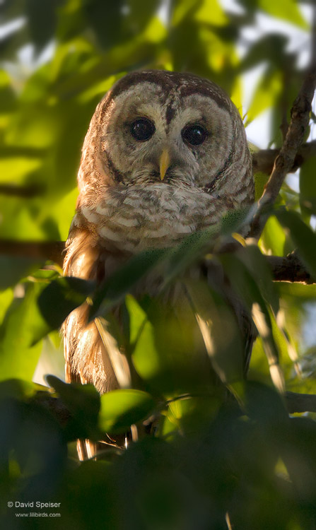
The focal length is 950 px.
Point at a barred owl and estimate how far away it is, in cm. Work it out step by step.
Location: (148, 186)
Endpoints: (80, 455), (199, 79)
Apparent size = sqrt((199 - 80)^2 + (455 - 79)^2) = 394 px
True size: about 32.0 cm
Depth = focal length * true size / apparent size = 950 * 32.0 / 394 = 77.2 cm
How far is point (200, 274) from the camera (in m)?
0.53
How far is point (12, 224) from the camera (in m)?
0.51
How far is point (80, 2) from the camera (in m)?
0.49
